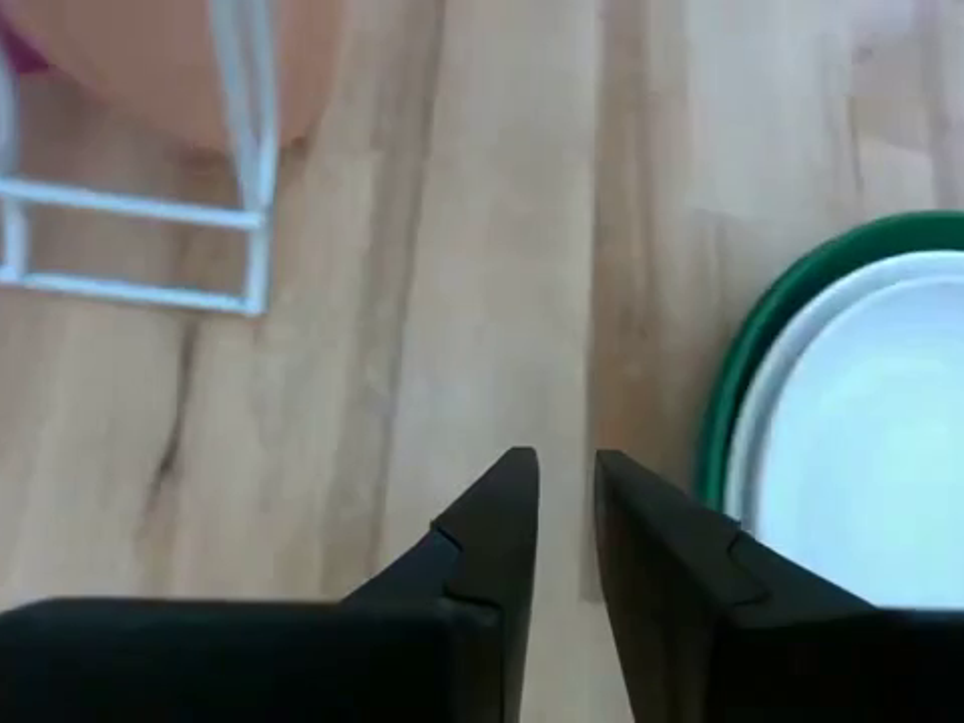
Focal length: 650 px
To set a sponge in the same half of the image as the part of the white plate seen at (950, 480), should the robot put it in the right or left half?
Answer: right
If a crop mistakenly cut the part of the white plate seen at (950, 480) out of the photo, which half was removed, right or left?
Answer: right
